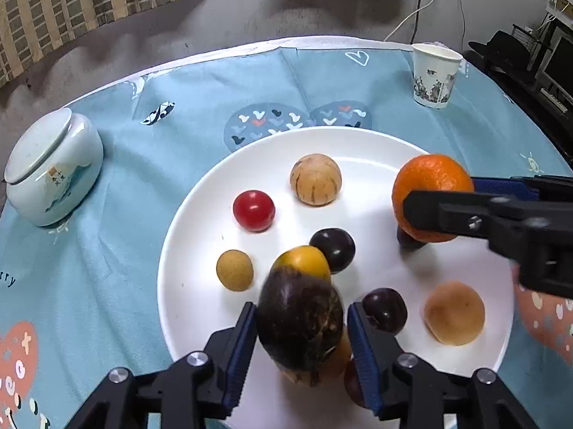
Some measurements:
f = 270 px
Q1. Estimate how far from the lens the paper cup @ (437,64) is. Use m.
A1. 0.255 m from the camera.

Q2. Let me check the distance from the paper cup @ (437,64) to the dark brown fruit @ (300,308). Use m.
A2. ~0.336 m

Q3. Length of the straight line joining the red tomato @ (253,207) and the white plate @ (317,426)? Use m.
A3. roughly 0.150 m

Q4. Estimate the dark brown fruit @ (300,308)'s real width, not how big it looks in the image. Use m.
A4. Roughly 0.039 m.

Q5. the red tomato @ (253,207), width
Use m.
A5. I'd say 0.030 m.

